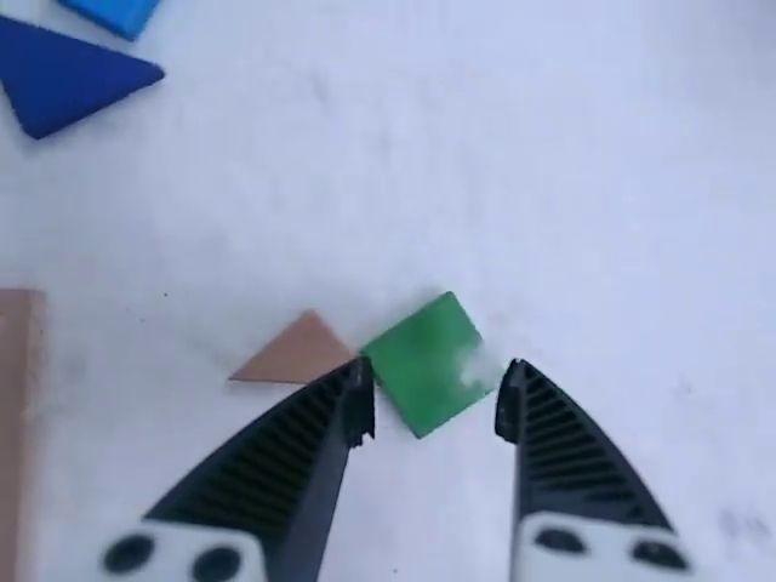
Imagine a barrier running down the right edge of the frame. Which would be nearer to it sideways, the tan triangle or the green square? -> The green square.
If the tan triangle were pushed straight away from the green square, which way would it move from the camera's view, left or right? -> Left.
